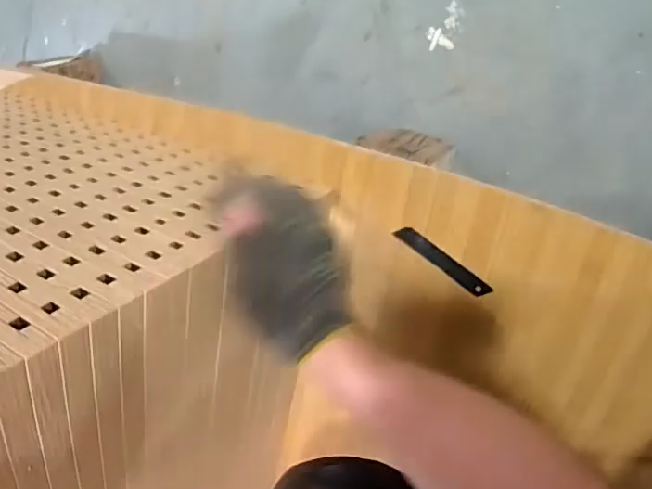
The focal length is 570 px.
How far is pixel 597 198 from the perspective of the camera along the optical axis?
562 mm

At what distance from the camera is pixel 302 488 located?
1.239ft

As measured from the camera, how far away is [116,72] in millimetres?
764

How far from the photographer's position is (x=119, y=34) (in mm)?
744

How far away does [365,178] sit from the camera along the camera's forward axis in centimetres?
51.3

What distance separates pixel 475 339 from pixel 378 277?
0.111 m

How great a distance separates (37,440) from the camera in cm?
26.1

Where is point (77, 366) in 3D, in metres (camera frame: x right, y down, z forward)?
(-0.130, 0.065, 0.276)

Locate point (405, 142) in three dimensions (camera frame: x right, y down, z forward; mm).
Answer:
(81, -101, 563)

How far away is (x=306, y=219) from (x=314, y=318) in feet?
0.229

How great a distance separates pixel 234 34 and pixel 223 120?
19.1cm

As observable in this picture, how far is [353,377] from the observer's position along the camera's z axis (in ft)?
1.201

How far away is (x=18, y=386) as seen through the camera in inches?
9.44

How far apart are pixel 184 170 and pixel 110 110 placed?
0.194m

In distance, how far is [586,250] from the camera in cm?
45.2

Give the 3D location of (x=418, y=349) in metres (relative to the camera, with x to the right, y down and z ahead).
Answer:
(0.091, 0.101, 0.544)
